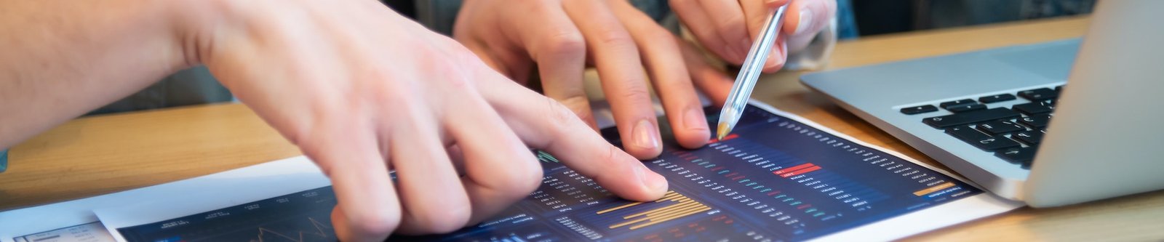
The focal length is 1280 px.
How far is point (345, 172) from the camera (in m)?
0.573
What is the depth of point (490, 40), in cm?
91.0
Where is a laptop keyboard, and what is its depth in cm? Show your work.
Pixel: (997, 122)
Edge pixels: (901, 112), (1049, 121)
Size in the image = √((1049 − 901)² + (121 − 112)²) = 148 px
True size ≈ 8.5 cm
Depth = focal length × true size / size in the image = 1280 × 8.5 / 148 = 73.5 cm
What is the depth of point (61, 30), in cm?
60.5
